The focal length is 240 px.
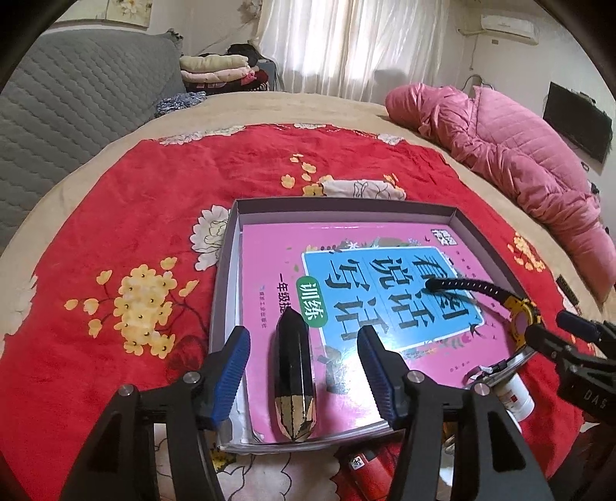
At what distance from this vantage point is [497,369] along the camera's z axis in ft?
0.42

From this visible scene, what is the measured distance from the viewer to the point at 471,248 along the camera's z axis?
0.26 meters

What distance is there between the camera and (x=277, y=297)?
7.46 inches

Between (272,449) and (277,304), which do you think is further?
(277,304)

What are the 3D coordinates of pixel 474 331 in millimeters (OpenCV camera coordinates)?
(161, 59, 177)

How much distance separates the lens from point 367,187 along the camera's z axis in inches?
12.41

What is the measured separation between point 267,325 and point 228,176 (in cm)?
24.7

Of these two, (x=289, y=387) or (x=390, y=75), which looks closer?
(x=289, y=387)

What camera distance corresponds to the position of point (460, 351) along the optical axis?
163 millimetres

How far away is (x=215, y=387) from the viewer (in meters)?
0.07

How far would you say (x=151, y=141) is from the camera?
43.3 cm

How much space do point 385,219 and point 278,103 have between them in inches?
38.54

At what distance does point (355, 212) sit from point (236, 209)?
13.5 centimetres

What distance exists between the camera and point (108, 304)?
0.507 ft

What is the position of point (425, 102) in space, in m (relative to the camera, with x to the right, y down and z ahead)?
(0.490, -0.684, 0.693)

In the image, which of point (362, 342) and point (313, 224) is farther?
point (313, 224)

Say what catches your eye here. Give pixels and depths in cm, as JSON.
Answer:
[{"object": "black case", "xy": [295, 380], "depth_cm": 12.4}]

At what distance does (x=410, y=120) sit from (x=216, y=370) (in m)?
1.10
